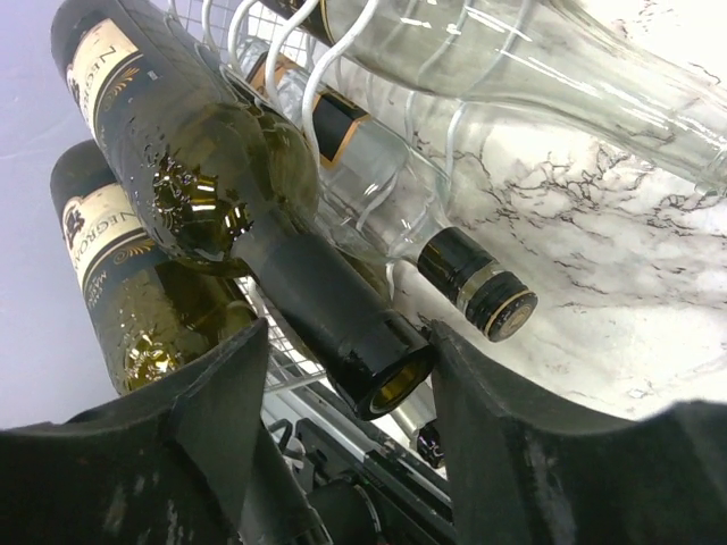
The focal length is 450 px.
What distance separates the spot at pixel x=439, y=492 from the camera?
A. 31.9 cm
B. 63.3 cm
A.
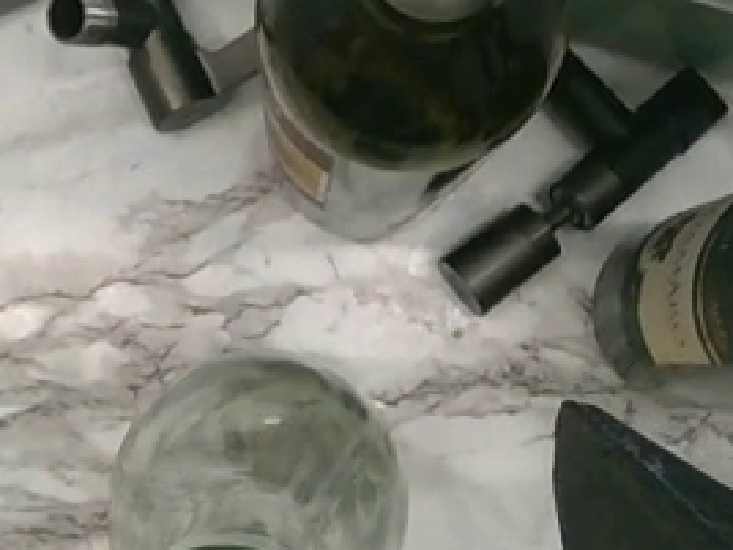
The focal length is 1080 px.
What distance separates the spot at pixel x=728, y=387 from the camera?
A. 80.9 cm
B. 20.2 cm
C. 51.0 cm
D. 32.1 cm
D.
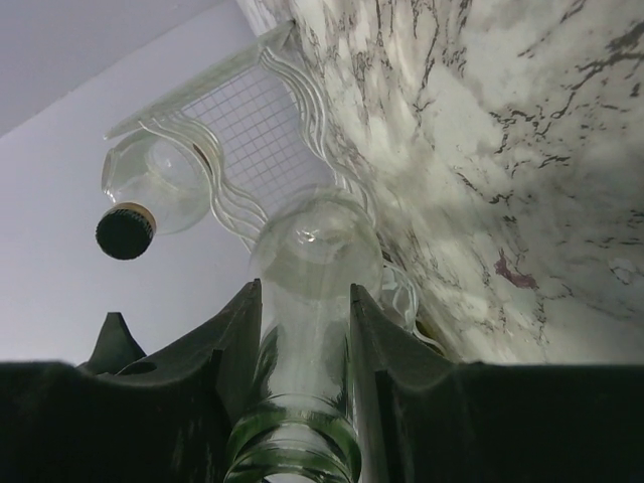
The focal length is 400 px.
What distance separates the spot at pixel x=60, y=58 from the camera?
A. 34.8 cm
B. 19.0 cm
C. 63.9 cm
C.
